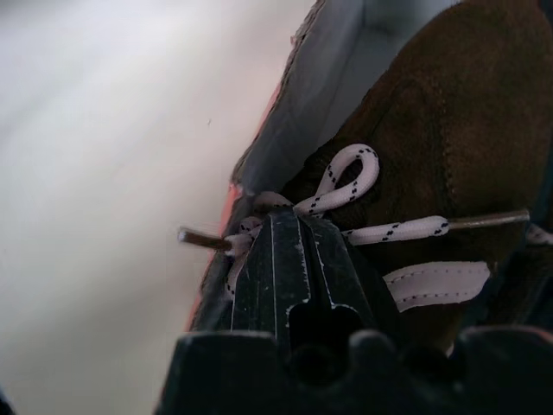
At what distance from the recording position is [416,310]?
0.298 ft

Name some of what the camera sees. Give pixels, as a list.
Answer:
- laces (346, 186)

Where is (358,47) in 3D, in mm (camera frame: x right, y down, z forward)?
(42, -77, 167)

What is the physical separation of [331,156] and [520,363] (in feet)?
0.250

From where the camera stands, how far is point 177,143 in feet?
0.577

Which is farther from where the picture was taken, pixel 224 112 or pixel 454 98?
pixel 224 112

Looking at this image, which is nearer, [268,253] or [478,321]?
[268,253]

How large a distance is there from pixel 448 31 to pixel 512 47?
0.017 metres

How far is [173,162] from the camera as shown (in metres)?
0.173

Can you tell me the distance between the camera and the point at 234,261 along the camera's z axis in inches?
3.89

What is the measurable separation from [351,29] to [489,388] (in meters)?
0.150

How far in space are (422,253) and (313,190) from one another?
1.47 inches

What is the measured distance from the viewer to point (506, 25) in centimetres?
9.5

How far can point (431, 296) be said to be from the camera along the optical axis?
0.291 ft

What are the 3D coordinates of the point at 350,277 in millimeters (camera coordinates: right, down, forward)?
(15, 14, 66)

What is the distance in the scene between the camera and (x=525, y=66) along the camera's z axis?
0.093m

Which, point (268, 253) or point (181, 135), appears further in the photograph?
point (181, 135)

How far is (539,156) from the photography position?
0.299ft
